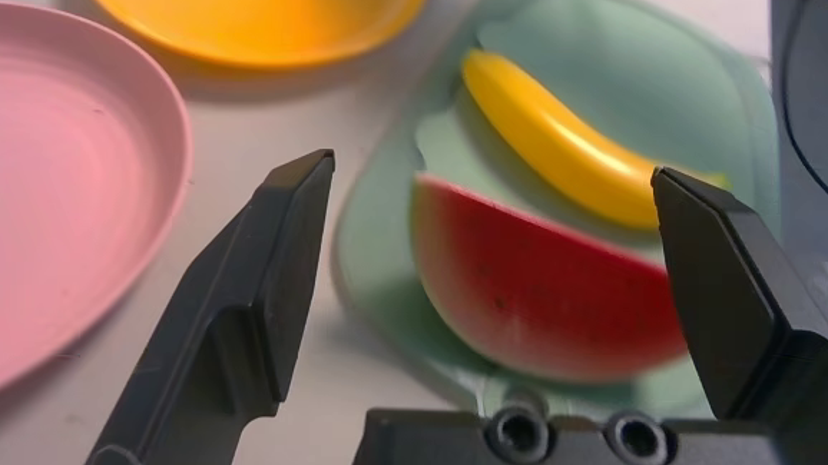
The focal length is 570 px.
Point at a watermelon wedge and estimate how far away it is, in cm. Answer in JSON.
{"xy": [547, 301], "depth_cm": 20.3}
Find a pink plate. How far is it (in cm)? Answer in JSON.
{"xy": [89, 122], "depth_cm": 26.6}
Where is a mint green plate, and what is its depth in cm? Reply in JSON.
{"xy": [645, 76], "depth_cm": 38.4}
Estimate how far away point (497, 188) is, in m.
0.291
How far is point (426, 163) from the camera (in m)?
0.292
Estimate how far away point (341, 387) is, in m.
0.218
